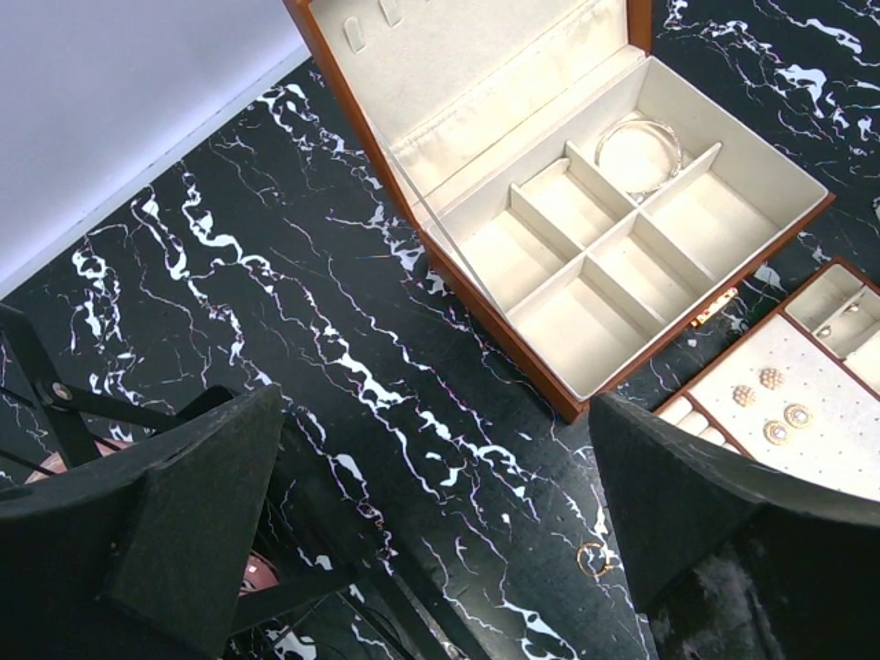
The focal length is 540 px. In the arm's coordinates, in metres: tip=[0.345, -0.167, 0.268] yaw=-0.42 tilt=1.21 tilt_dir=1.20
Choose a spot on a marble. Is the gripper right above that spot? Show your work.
Marble: pixel (264, 264)
Where the gripper would land: (486, 478)
Error right in the image ≈ -0.190 m
Error up in the image ≈ 0.180 m
Image right, in the arm's axes = (cos(yaw), sin(yaw)) = (cos(-0.42), sin(-0.42)) = (0.913, -0.408)
Image up, in the arm's axes = (-sin(yaw), cos(yaw)) = (0.408, 0.913)
Move = error right × image right + error up × image up = -0.190 × (0.913, -0.408) + 0.180 × (0.408, 0.913) = (-0.100, 0.242) m
New position = tip + move = (0.345, -0.167) + (-0.100, 0.242) = (0.245, 0.075) m
Distance to move = √((-0.100)² + 0.242²) = 0.262 m
Lined up (within 0.02 m)? 0.262 ≥ 0.02, so no
